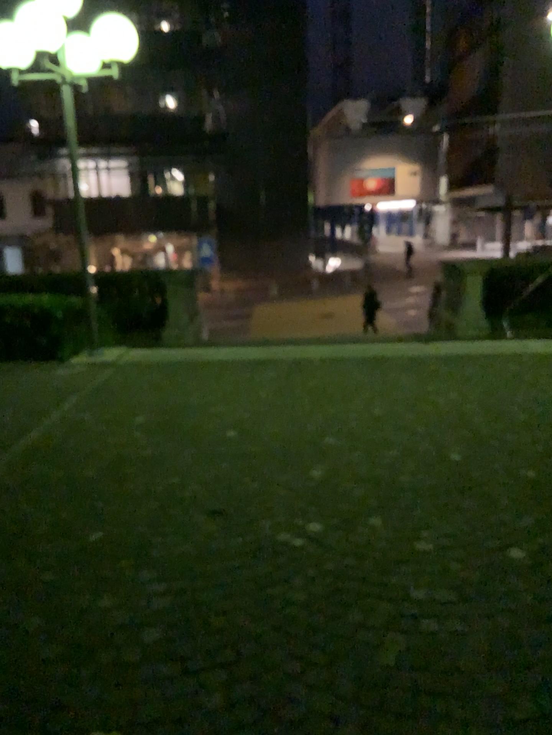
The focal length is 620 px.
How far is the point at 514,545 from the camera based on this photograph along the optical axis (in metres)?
2.96

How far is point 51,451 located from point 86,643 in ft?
7.46

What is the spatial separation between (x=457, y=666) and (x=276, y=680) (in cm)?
63

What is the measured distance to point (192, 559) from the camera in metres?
2.92

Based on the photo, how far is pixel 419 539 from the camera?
9.98ft

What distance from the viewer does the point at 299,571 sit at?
110 inches

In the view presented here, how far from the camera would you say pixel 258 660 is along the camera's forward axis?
2227 millimetres

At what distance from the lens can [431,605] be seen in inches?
99.0

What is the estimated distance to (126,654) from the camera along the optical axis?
2291 millimetres

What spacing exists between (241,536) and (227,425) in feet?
6.12

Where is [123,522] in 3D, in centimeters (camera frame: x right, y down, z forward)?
(-80, 87, 331)

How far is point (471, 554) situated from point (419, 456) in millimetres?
1269

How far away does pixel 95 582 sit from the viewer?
109 inches

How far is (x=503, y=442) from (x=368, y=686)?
8.70 feet

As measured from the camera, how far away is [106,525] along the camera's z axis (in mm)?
3287

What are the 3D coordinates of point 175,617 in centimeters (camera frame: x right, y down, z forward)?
(-40, 103, 250)

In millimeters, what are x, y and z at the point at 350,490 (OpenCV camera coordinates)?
(444, 770, 3645)
